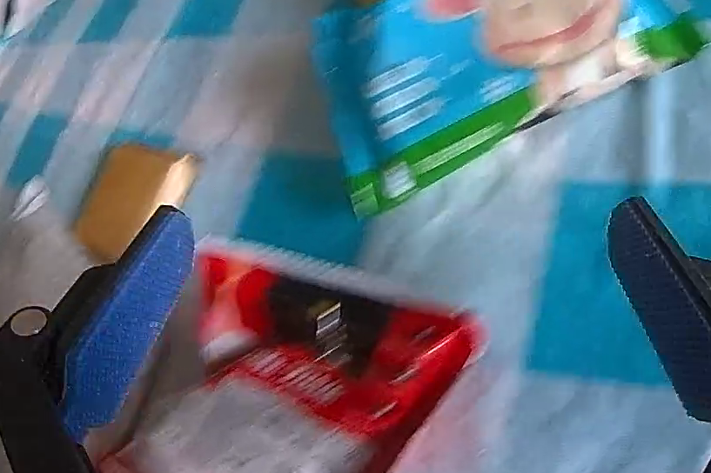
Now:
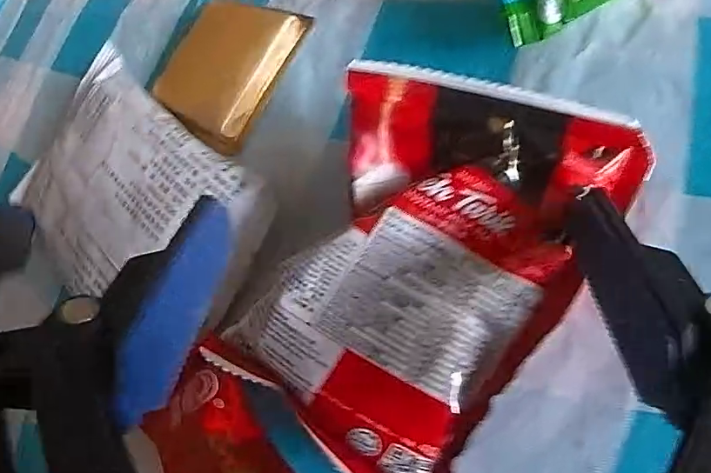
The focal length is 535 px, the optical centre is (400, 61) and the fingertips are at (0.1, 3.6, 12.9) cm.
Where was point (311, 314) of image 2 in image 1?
[177, 449]
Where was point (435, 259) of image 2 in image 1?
[279, 414]
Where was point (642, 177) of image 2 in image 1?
[467, 360]
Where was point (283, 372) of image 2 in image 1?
out of view
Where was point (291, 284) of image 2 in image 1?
[158, 425]
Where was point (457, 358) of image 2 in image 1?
out of view
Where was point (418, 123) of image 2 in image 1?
[254, 302]
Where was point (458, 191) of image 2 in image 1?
[289, 363]
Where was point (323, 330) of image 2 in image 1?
[188, 462]
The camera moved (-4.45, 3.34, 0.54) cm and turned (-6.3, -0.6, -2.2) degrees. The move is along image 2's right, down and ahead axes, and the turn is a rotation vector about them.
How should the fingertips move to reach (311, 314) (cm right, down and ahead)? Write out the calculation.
Match in image 1: (177, 449)
Lens distortion: too large to triangulate
Depth ~ 11.9 cm
Right of the camera ~ -2.2 cm
Down from the camera ~ 6.2 cm
Offset = (right, down, depth) - fingertips = (-2.2, 6.2, 11.9) - (0.1, 3.6, 12.9) = (-2.3, 2.6, -1.0) cm
Is that point where the fingertips would close? no
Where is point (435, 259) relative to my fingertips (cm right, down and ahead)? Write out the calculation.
Match in image 1: (279, 414)
Lens distortion: too large to triangulate
Depth ~ 12.2 cm
Right of the camera ~ 0.8 cm
Down from the camera ~ 4.8 cm
Offset = (right, down, depth) - fingertips = (0.8, 4.8, 12.2) - (0.1, 3.6, 12.9) = (0.7, 1.2, -0.7) cm
Is that point where the fingertips would close? yes
